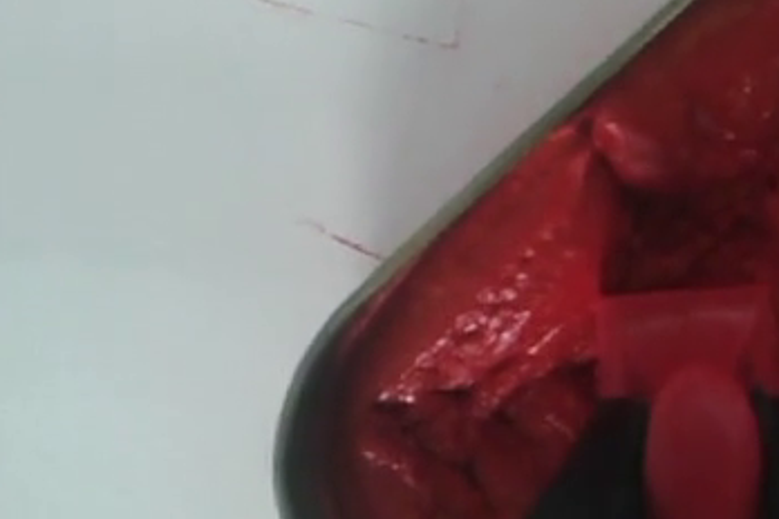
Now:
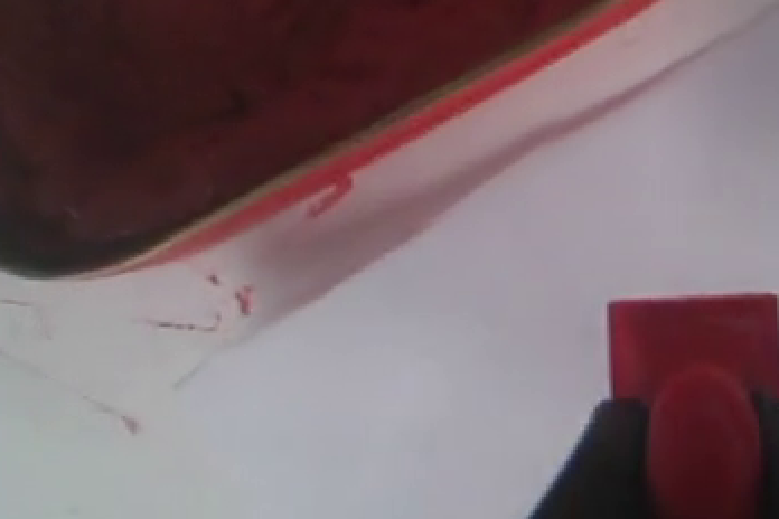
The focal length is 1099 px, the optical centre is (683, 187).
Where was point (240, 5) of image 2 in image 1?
hidden
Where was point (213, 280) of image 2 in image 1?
out of view
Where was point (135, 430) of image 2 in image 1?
out of view
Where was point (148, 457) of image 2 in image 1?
out of view
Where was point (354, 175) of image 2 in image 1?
out of view
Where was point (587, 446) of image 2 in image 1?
on the gripper
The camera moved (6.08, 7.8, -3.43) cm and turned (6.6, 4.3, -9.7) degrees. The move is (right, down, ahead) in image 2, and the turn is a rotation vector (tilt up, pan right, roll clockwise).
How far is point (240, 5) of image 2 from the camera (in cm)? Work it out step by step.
Match in image 1: hidden, so can't triangulate
Depth: about 17.6 cm
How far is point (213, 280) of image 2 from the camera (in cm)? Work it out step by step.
Match in image 1: out of view, so can't triangulate
Depth: about 18.2 cm
